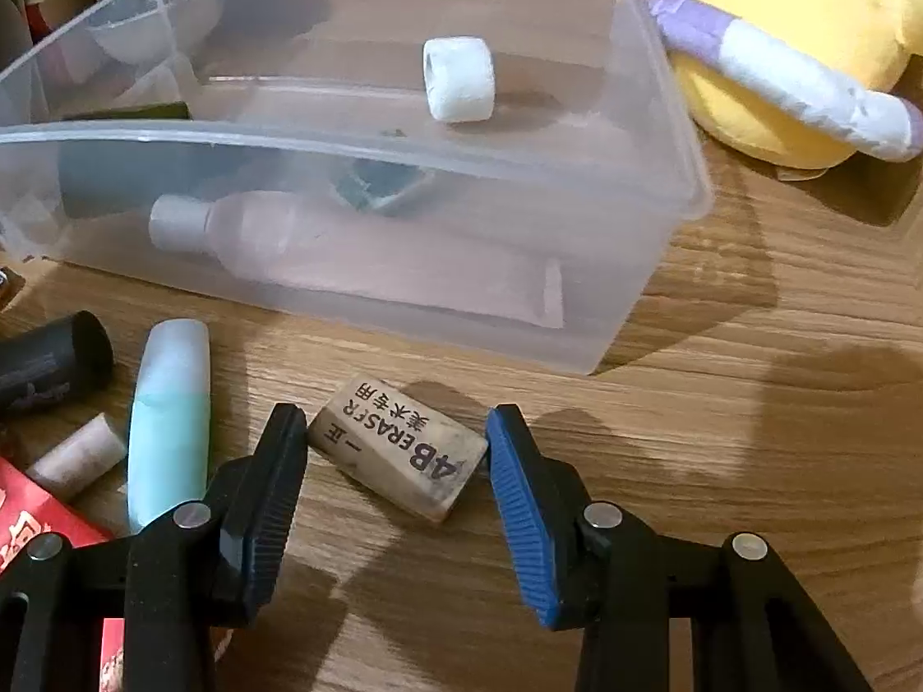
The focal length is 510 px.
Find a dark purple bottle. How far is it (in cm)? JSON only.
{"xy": [32, 366], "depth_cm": 12.9}
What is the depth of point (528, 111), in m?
0.236
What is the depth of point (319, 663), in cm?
9.9
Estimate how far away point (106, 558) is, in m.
0.066
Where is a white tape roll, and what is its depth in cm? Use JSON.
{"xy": [459, 76], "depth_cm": 19.7}
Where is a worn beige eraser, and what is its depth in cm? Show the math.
Pixel: (402, 448)
Edge pixels: (322, 408), (466, 484)
Size in pixels = √((466 - 322)² + (484 - 408)²) = 163 px
Real size ≈ 3.9 cm
Distance from the camera = focal length · real size / size in pixels = 510 · 3.9 / 163 = 12.2 cm
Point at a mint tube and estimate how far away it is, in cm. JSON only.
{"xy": [168, 423], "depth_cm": 12.8}
